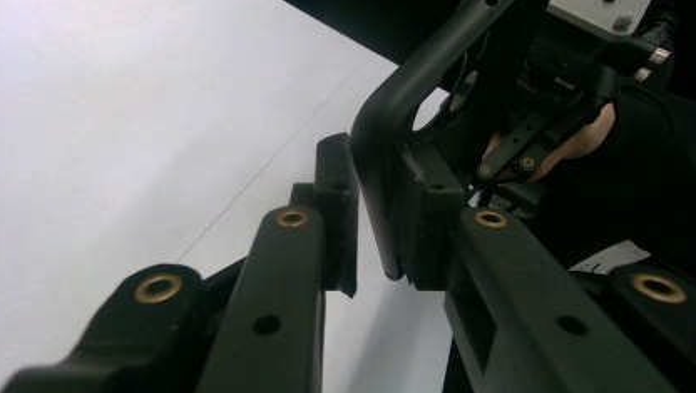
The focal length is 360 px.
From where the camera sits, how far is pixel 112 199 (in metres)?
0.252

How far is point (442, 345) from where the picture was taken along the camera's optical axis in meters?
0.273

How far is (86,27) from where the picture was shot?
1.140 feet

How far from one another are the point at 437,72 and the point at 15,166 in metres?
0.286

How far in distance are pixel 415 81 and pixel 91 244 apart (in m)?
0.231

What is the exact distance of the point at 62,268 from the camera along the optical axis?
0.705 feet

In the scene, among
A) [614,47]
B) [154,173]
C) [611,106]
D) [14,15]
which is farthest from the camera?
[14,15]

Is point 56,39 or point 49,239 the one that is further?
point 56,39

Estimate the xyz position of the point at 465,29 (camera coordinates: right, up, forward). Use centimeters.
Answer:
(3.4, 4.8, 10.4)

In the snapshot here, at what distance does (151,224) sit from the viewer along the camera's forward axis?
0.824 ft

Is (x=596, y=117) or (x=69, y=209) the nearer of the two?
(x=596, y=117)

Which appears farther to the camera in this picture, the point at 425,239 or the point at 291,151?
the point at 291,151

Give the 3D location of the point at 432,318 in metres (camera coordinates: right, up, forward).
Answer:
(0.066, -0.096, 0.284)

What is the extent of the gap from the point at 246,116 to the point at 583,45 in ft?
0.906

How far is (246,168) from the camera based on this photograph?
312mm

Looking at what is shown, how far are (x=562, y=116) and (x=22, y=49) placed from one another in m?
0.414

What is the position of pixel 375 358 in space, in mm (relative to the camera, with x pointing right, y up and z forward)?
(19, -112, 249)

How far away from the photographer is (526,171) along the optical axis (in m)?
0.190

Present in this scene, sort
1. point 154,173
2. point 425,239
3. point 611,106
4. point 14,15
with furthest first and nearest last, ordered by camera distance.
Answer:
point 14,15, point 154,173, point 611,106, point 425,239

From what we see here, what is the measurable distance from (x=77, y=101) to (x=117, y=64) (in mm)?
60

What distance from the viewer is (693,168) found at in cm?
26.5

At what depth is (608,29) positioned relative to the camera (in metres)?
0.159

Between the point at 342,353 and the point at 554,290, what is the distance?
21.0 cm
